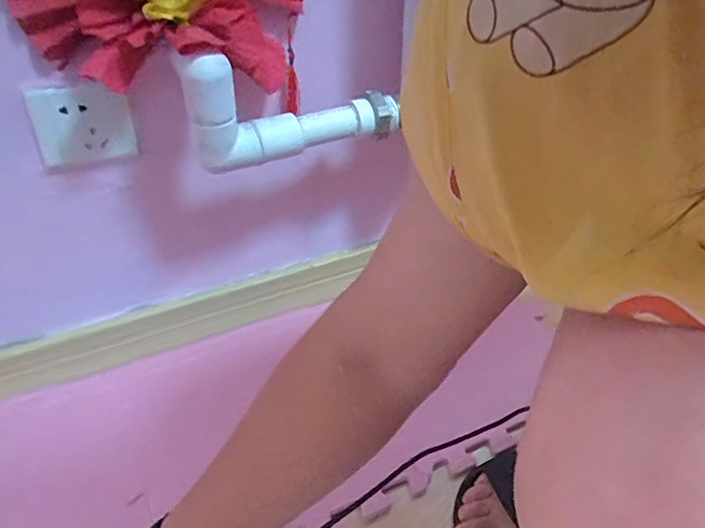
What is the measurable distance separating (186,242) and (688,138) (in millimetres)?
567

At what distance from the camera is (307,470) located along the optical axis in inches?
14.68

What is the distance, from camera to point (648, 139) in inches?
7.03

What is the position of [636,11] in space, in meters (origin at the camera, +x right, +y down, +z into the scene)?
(0.088, -0.078, 0.164)

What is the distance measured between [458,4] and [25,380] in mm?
648

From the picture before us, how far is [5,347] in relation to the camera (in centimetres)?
60.9

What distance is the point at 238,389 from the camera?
63.2cm

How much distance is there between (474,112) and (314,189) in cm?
48.5

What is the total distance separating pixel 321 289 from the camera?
0.758m

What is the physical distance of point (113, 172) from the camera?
0.557 meters

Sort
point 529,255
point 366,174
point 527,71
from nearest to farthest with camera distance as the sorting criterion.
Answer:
point 527,71
point 529,255
point 366,174

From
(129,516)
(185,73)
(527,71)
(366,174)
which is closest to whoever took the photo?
(527,71)

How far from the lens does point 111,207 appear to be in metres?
0.588

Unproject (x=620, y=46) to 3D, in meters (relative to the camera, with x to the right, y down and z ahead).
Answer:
(0.085, -0.069, 0.169)

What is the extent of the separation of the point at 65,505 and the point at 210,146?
381mm

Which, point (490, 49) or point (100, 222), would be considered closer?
point (490, 49)

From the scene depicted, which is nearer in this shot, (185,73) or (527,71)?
(527,71)

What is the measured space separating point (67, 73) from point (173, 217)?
192mm

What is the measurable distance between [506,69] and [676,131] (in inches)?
2.31

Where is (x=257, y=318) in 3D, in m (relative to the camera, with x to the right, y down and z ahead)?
(-0.131, 0.075, 0.734)

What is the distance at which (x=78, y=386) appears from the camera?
2.117 feet

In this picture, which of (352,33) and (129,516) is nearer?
(129,516)

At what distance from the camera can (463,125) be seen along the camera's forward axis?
19.9 centimetres
